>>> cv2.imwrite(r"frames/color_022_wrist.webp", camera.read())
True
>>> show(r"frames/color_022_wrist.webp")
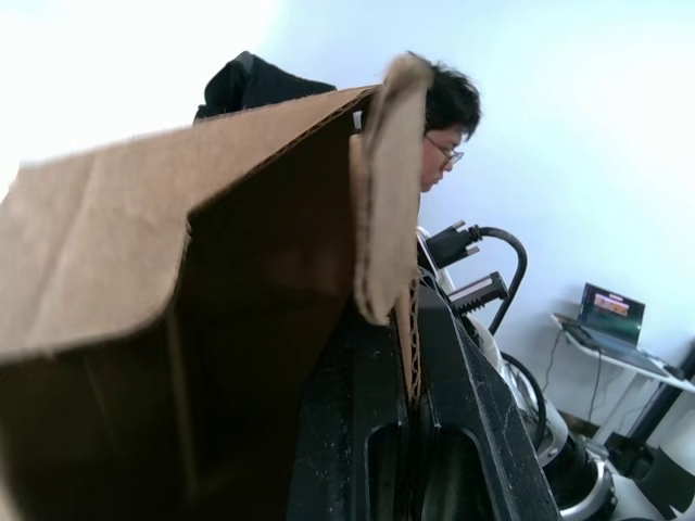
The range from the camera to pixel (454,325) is 7 centimetres.
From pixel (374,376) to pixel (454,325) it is 2 centimetres.
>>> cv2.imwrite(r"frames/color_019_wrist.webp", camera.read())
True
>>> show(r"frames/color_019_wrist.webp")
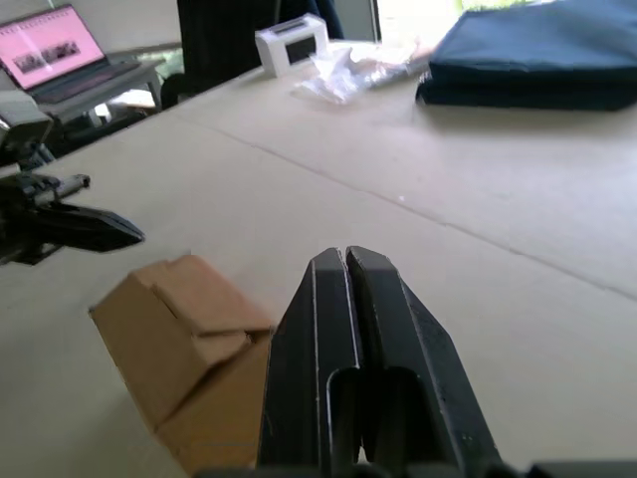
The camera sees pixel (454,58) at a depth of 44 centimetres.
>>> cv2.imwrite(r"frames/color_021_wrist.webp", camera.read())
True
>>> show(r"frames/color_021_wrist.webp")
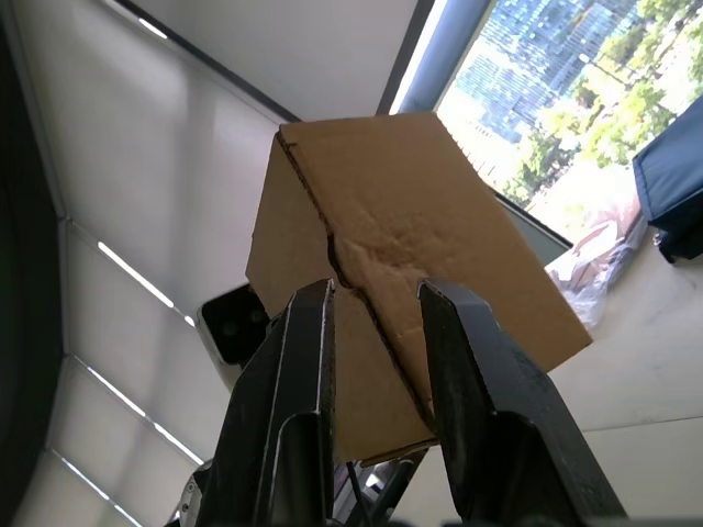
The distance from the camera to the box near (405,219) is 13 centimetres.
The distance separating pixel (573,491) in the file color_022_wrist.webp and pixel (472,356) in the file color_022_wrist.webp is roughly 31 centimetres.
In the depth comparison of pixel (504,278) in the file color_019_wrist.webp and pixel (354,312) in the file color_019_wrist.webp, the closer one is pixel (354,312) in the file color_019_wrist.webp.
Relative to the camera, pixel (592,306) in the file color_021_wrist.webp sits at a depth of 50 centimetres.
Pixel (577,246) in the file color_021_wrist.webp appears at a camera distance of 63 centimetres.
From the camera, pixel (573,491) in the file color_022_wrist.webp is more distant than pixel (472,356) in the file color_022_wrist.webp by 23 centimetres.
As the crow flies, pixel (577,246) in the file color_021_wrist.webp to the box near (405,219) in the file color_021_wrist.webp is 59 centimetres.
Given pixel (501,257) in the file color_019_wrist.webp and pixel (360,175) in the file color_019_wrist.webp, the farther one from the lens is pixel (360,175) in the file color_019_wrist.webp.
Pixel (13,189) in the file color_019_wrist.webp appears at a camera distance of 26 centimetres.
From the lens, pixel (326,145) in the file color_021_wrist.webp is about 13 centimetres away.
